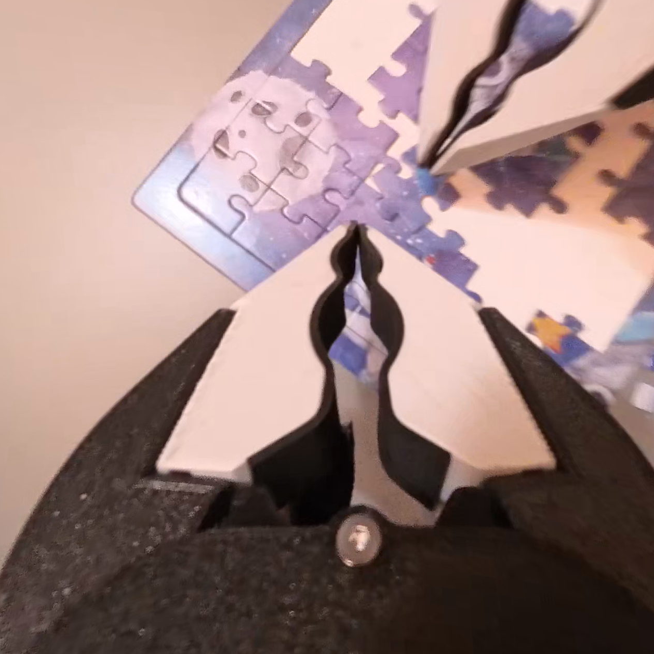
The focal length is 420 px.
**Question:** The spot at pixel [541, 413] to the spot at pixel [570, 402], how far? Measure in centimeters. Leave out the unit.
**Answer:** 0.6

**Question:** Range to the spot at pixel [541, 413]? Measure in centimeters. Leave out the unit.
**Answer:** 7.1

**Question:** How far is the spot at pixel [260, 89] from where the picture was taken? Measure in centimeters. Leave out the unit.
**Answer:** 17.8

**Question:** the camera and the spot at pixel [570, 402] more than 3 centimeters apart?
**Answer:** yes

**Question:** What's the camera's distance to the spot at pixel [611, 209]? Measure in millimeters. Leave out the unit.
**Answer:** 166

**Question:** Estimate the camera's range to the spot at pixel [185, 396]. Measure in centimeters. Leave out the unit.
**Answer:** 8.0

